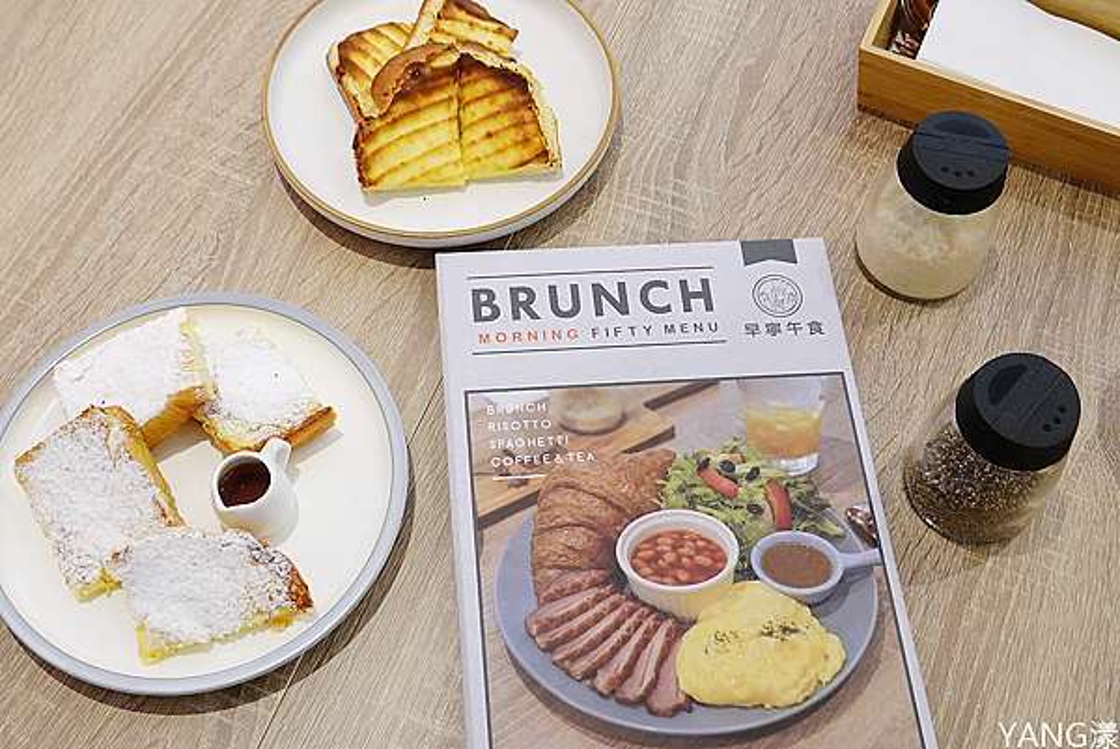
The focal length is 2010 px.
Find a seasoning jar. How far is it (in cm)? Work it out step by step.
Pixel: (994, 449)
Edges: (936, 529), (1055, 365)
Span in the image = sqrt((1055 - 936)^2 + (529 - 365)^2) = 203 px
Real span: about 9.1 cm
Distance from the camera = focal length * real span / span in the image = 2010 * 9.1 / 203 = 90.1 cm
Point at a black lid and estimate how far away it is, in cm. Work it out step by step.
Pixel: (1020, 411)
Edges: (956, 398), (1076, 423)
Span in the image = sqrt((1076 - 956)^2 + (423 - 398)^2) = 123 px
Real span: about 5.3 cm
Distance from the camera = focal length * real span / span in the image = 2010 * 5.3 / 123 = 86.6 cm
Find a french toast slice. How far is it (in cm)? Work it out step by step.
Pixel: (206, 589)
Edges: (126, 593), (307, 585)
Span in the image = sqrt((307 - 126)^2 + (593 - 585)^2) = 181 px
Real span: about 8.2 cm
Distance from the camera = focal length * real span / span in the image = 2010 * 8.2 / 181 = 91.1 cm
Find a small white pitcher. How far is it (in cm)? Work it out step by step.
Pixel: (266, 505)
Edges: (260, 538), (269, 439)
Span in the image = sqrt((269 - 260)^2 + (538 - 439)^2) = 99 px
Real span: about 4.6 cm
Distance from the camera = focal length * real span / span in the image = 2010 * 4.6 / 99 = 93.4 cm
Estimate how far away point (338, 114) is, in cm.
107.5
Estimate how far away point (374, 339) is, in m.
1.016
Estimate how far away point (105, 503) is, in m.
0.926
